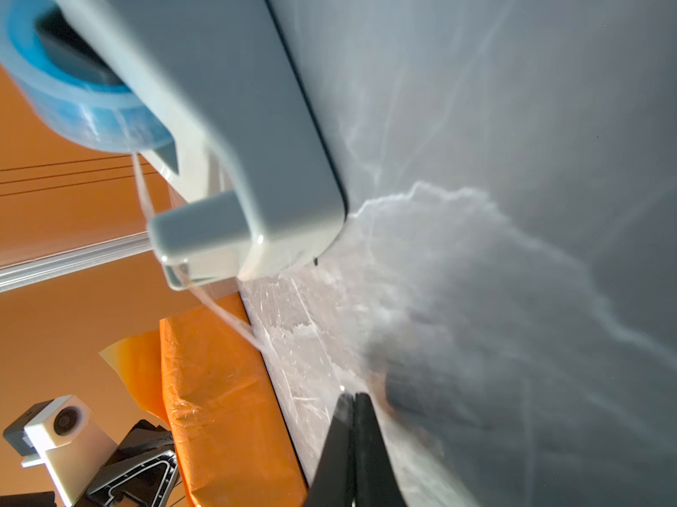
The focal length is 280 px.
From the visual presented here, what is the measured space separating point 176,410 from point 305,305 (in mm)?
170

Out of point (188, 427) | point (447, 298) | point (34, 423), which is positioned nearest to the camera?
point (447, 298)

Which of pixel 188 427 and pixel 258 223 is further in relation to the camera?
pixel 188 427

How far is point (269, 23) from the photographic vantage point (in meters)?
0.08

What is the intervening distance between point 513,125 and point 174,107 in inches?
2.86

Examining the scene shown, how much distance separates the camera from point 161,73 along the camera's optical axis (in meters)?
0.07

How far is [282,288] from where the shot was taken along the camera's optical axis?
6.05 inches

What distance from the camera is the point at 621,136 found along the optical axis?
30 mm

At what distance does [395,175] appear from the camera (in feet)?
0.20

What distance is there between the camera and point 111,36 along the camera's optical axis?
6.7 cm

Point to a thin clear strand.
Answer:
[218, 311]

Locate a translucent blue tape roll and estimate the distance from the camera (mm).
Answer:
[74, 110], 76 mm

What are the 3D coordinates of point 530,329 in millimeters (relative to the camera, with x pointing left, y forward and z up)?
(-32, 46, -12)

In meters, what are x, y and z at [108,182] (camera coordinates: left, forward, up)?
(0.460, 0.596, 0.134)

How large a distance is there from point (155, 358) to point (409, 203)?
260 millimetres

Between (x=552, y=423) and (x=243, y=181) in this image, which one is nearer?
(x=552, y=423)

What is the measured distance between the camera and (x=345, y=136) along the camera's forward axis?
0.235 ft

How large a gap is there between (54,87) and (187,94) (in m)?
0.03

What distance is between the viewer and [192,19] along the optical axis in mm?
72
